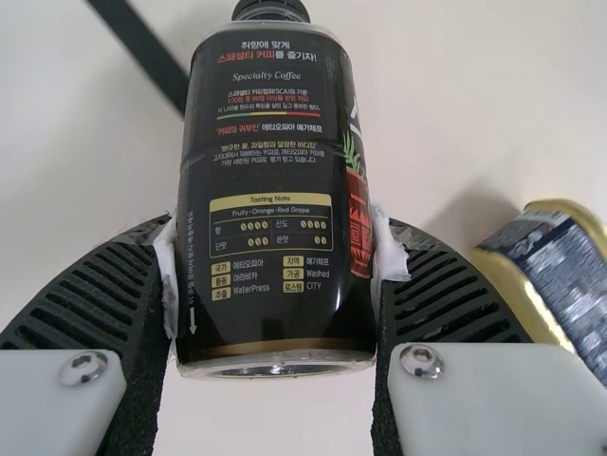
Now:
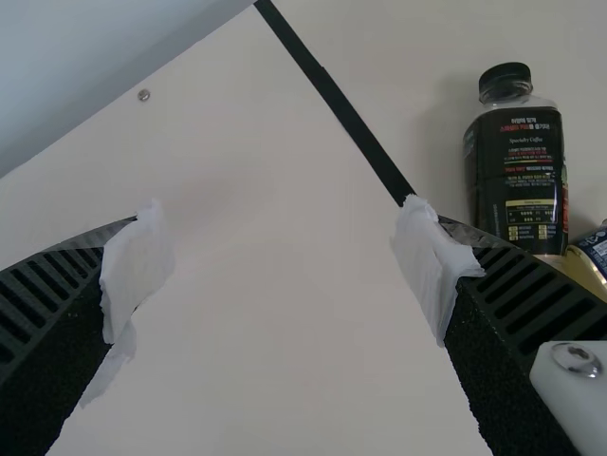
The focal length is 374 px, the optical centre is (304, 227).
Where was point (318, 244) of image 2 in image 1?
hidden
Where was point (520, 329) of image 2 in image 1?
on the gripper
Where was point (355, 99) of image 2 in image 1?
[154, 22]
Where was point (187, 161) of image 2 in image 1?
out of view
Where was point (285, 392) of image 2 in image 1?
out of view
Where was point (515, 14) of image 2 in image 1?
out of view
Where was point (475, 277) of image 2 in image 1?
on the gripper
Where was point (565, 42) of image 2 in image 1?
out of view
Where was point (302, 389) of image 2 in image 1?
out of view
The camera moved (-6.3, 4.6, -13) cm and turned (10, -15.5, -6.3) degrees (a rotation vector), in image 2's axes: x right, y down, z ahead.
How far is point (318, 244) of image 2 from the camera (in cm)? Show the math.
Match in image 1: hidden, so can't triangulate
Depth by eye: about 35.2 cm
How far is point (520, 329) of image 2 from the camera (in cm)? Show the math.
Match in image 1: it moves with the camera, so can't triangulate
Depth by eye: about 6.9 cm
